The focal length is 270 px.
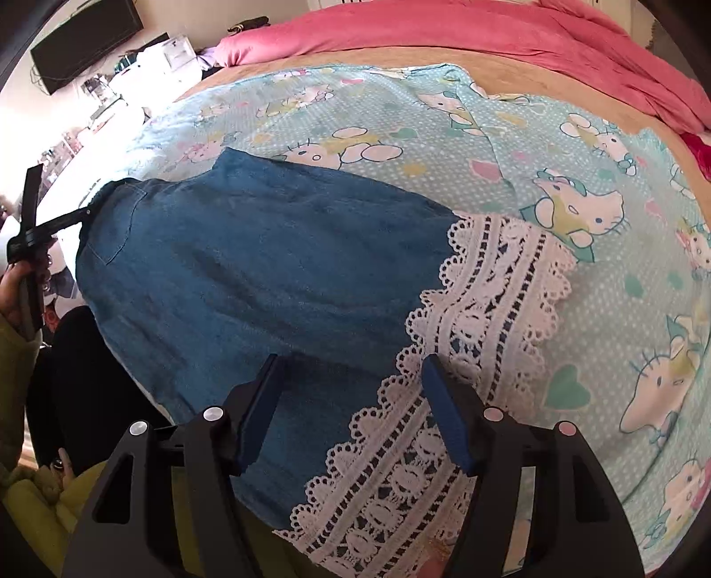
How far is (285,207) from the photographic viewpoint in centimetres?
17.7

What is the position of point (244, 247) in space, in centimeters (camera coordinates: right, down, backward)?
(-7.2, -3.0, -16.9)

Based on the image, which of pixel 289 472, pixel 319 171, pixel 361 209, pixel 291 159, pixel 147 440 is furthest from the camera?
pixel 291 159

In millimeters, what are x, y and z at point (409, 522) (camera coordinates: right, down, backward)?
(23, 93, -80)

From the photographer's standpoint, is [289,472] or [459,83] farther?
[459,83]

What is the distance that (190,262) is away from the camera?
0.563 feet

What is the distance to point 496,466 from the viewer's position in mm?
52

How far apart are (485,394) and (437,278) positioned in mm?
61

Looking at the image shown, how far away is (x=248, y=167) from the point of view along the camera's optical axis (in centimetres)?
21.2

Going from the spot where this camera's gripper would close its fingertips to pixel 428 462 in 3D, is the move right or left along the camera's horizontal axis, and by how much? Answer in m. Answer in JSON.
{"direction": "right", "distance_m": 0.030}

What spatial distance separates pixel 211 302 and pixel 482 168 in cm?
22.7

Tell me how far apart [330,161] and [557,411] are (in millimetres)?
245

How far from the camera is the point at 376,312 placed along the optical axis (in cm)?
13.4

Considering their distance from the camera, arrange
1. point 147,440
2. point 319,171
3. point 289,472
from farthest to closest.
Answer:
point 319,171
point 289,472
point 147,440

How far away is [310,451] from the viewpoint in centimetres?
10.7

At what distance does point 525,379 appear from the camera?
99 mm

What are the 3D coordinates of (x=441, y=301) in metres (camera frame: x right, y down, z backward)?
(0.042, 0.004, -0.123)

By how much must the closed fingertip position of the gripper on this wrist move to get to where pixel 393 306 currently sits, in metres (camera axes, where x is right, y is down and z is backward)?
(0.019, -0.030, -0.005)

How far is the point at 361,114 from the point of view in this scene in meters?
0.265

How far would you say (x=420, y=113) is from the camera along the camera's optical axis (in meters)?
0.249

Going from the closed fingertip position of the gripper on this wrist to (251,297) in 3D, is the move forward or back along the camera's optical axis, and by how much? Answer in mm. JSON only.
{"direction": "forward", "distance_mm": 22}

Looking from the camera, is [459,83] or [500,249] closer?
[500,249]

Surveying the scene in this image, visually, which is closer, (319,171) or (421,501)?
(421,501)

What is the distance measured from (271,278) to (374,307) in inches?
2.52

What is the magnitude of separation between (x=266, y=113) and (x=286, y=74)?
0.225m

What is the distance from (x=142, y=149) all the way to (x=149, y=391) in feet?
2.051

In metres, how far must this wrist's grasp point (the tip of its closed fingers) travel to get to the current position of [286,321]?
0.043
